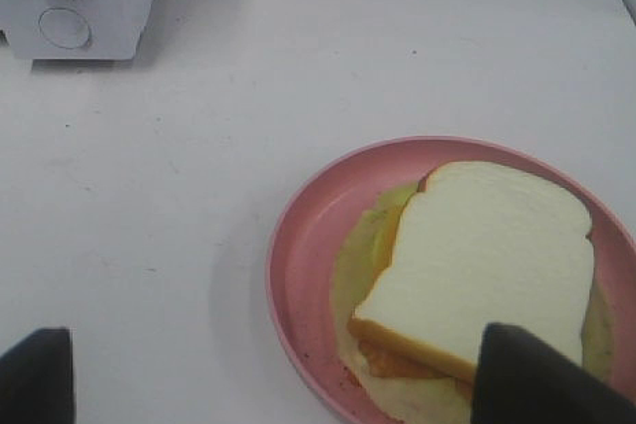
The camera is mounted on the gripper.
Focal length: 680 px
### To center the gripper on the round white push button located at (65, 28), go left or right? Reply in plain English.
Left for the round white push button located at (65, 28).

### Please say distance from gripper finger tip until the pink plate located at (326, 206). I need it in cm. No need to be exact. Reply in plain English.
I estimate 31 centimetres.

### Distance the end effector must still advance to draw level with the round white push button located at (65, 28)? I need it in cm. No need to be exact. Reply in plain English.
It's 41 centimetres.

